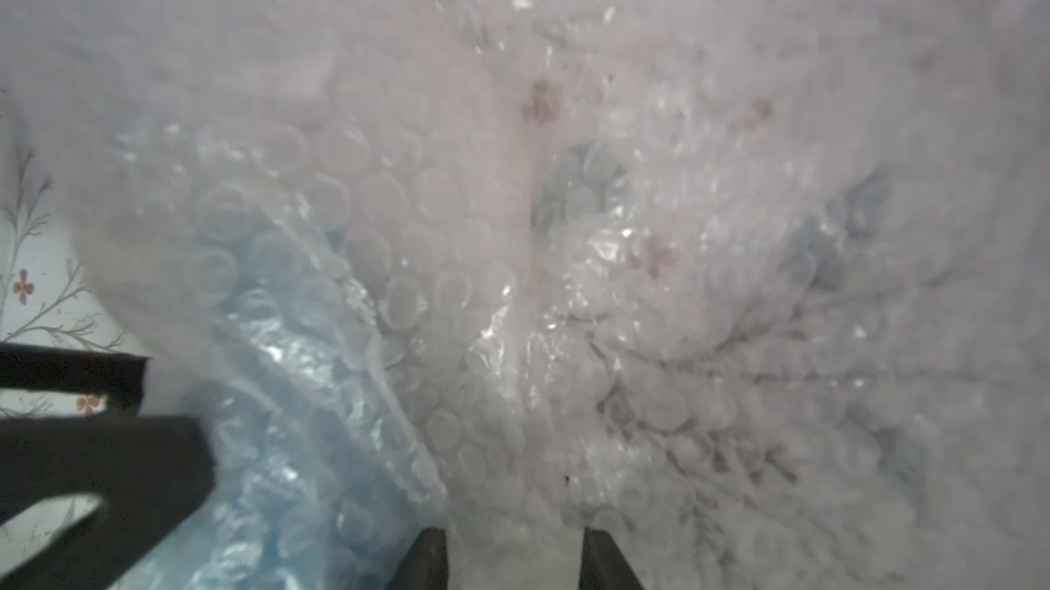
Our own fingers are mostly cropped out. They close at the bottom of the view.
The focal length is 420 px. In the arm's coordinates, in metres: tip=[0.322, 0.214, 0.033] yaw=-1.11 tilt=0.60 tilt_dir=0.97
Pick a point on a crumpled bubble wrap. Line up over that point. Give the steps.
Crumpled bubble wrap: at (567, 316)
Going straight down, the gripper lands at: (535, 528)
Gap right in the image ≈ 0.009 m
Gap up in the image ≈ 0.051 m
Image right, in the arm's axes = (cos(yaw), sin(yaw)) = (cos(-1.11), sin(-1.11)) = (0.445, -0.896)
Image up, in the arm's axes = (-sin(yaw), cos(yaw)) = (0.896, 0.445)
Move = gap right · image right + gap up · image up = 0.009 · (0.445, -0.896) + 0.051 · (0.896, 0.445) = (0.050, 0.015) m
Target = tip + move = (0.322, 0.214) + (0.050, 0.015) = (0.372, 0.229) m
Distance to move = √(0.050² + 0.015²) = 0.052 m
Lined up before moving (within 0.02 m)? 0.052 ≥ 0.02, so no
